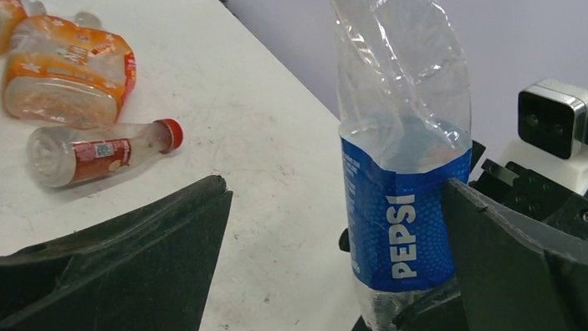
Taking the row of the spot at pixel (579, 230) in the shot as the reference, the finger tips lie above it.
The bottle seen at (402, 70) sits 5 centimetres from the gripper's fingertips.
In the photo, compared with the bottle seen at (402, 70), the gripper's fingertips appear lower.
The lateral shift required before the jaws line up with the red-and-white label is 23 centimetres to the left.
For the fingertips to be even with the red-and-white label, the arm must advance 13 centimetres.
